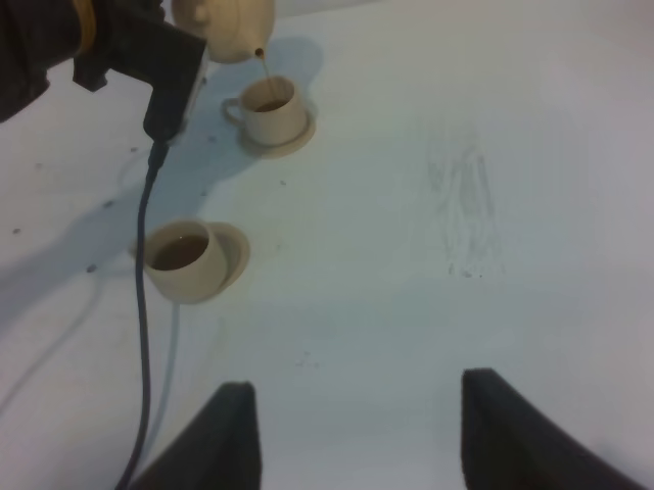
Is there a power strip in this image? No.
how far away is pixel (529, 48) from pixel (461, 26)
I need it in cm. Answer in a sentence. That's roughly 7.6 cm.
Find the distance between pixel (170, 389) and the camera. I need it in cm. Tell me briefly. Roughly 39.2 cm from the viewpoint.
